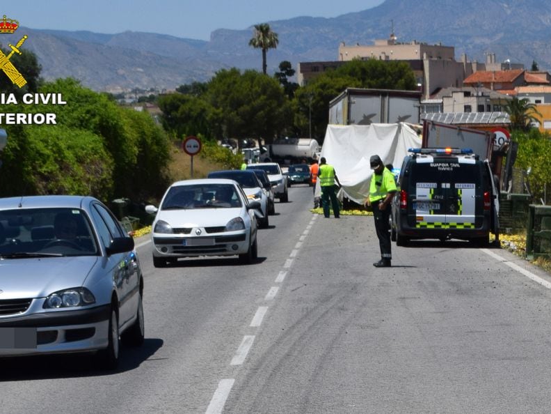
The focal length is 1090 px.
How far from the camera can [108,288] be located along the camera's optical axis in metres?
9.38

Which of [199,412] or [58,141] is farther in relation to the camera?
[58,141]

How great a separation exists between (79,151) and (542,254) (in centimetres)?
1581

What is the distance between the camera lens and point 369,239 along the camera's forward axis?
26469 mm

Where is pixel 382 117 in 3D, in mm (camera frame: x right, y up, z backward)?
(3770, 3135, -38187)

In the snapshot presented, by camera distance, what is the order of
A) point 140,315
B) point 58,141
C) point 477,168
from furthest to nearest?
point 58,141
point 477,168
point 140,315

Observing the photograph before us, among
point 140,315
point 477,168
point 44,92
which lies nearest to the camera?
point 140,315

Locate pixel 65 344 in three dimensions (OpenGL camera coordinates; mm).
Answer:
(-1723, -1129, -8945)

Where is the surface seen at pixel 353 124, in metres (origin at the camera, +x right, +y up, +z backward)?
(2.77, 2.92, -38.53)

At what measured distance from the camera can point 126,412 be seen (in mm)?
7867

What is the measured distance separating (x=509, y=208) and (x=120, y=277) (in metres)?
18.7

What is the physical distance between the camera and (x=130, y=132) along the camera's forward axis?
1582 inches

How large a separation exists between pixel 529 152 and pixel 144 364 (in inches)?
1213

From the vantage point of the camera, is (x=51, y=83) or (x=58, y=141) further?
(x=51, y=83)

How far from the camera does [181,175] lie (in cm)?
5328

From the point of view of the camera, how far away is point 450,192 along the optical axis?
2394cm

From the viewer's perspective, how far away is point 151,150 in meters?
45.0

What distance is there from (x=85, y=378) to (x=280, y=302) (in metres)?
5.23

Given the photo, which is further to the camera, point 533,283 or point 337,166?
point 337,166

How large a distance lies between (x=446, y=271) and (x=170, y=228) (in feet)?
16.2

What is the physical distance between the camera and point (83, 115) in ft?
116

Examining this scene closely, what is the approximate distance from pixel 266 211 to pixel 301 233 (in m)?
3.79

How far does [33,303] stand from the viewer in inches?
345
